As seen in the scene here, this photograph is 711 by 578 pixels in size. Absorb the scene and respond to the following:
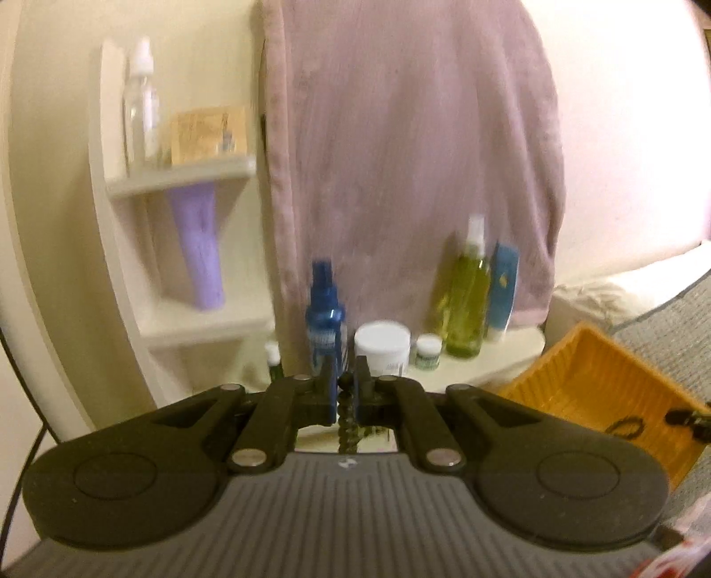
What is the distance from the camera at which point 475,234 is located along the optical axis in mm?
345

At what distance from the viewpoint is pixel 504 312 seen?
399mm

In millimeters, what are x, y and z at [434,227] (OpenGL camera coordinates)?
(96, 59, -356)

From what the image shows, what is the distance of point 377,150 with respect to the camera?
0.307 metres

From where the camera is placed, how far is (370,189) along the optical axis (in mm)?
320

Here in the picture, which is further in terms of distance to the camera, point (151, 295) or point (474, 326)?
point (474, 326)

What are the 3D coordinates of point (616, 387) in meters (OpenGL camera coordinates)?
(0.355, -0.140, -0.315)

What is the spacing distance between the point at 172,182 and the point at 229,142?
5.2 cm

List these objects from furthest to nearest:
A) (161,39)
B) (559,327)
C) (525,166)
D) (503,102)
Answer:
(559,327), (525,166), (503,102), (161,39)

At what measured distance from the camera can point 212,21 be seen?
22.7cm

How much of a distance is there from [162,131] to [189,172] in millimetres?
72

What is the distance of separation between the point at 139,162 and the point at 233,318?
150 millimetres

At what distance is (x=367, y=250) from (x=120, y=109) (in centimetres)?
27.2

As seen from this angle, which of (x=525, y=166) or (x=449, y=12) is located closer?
(x=449, y=12)

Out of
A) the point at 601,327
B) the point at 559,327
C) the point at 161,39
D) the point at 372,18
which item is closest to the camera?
the point at 161,39

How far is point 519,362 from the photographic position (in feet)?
1.235

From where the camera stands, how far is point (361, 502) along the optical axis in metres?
0.047

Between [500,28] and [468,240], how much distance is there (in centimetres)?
28.3

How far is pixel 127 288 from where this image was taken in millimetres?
211

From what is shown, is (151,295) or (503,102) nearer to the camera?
(151,295)

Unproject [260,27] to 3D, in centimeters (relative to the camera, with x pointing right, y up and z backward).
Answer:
(-8.3, 24.4, -24.2)

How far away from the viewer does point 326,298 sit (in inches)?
12.10

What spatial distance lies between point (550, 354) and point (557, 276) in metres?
0.217
